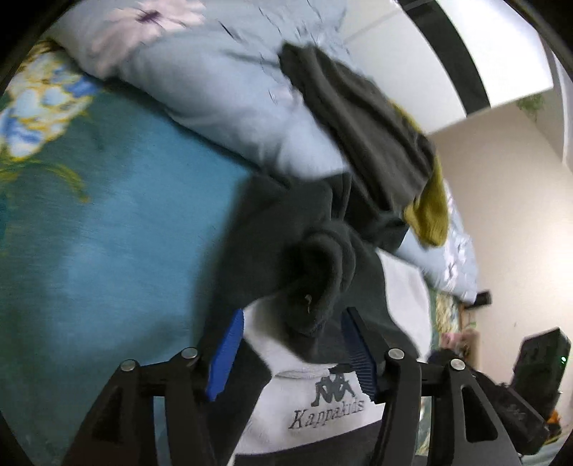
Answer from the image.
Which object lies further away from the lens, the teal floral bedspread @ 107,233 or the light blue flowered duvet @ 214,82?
light blue flowered duvet

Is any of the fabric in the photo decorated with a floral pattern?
Yes, some of it is.

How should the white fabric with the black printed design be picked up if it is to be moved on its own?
Separate it gently from the dark fabric first.

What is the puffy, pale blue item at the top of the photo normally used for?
It is normally used to keep a person warm while sleeping.

